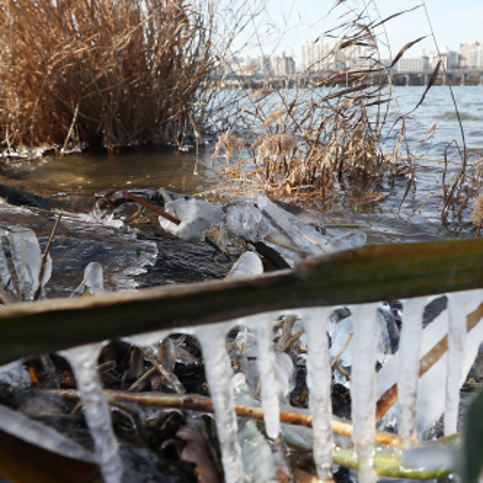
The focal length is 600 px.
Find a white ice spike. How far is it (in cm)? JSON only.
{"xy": [224, 410], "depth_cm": 25.7}
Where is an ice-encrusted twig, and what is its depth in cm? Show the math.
Location: (207, 408)
Edges: (38, 390), (399, 437)
Span in pixels = sqrt((399 - 38)^2 + (437 - 390)^2) = 364 px
Real span: about 20.0 cm
Distance from the camera = focal length * real span / span in pixels = 600 * 20.0 / 364 = 33.0 cm
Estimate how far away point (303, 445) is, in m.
0.31
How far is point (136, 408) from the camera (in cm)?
33.2
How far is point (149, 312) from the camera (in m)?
0.20
